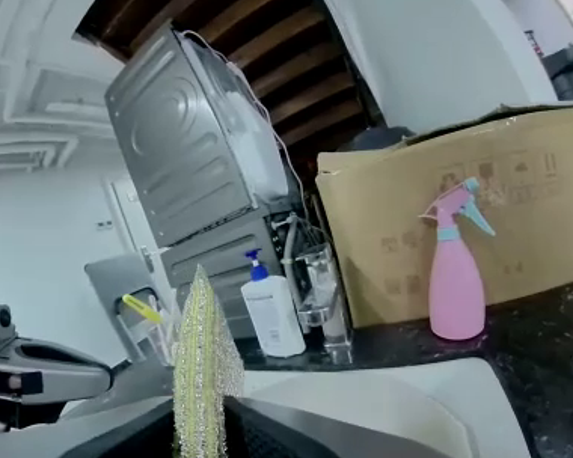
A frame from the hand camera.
- the depth at the spot at pixel (x=404, y=293)?
- roughly 39 cm
- Which is more close to camera, the spot at pixel (x=281, y=418) or the spot at pixel (x=413, y=180)?
- the spot at pixel (x=281, y=418)
- The spot at pixel (x=130, y=104) or the spot at pixel (x=368, y=220): which one is farther away from the camera?
- the spot at pixel (x=130, y=104)
- In the actual world, the spot at pixel (x=39, y=344) is how far from the spot at pixel (x=404, y=293)?
- roughly 52 cm
- The spot at pixel (x=130, y=104) is how far from the spot at pixel (x=413, y=180)?
- roughly 104 cm
- Tell me by how much the spot at pixel (x=318, y=268) is farther from the camera than the spot at pixel (x=39, y=344).
- roughly 25 cm
